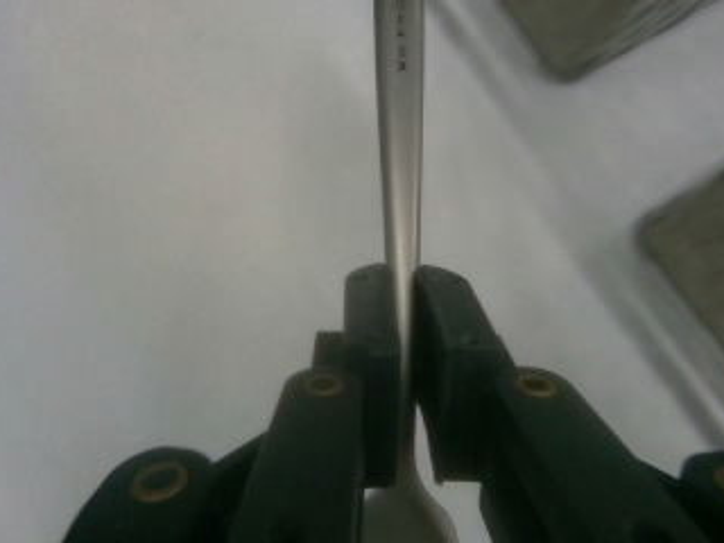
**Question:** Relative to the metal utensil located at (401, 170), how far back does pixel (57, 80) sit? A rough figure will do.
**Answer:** 94 millimeters.

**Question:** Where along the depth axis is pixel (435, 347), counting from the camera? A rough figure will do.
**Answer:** 82 millimeters.

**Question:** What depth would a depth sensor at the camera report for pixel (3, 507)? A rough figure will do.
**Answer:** 158 millimeters.

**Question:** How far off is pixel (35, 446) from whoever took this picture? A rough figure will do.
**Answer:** 162 millimeters.

